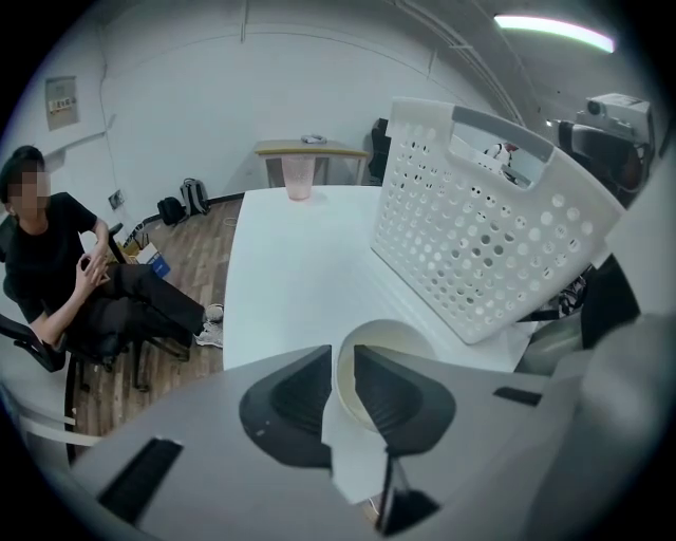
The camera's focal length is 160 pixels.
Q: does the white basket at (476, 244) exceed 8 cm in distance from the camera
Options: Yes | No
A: Yes
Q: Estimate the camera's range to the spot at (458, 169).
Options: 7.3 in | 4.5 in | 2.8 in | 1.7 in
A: 4.5 in
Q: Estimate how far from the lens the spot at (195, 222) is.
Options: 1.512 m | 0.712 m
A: 1.512 m
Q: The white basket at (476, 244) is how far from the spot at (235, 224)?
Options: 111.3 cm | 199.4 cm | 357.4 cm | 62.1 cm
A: 199.4 cm
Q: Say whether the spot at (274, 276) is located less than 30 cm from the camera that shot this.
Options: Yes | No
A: Yes
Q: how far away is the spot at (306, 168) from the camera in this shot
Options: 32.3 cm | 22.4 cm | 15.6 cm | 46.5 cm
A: 32.3 cm
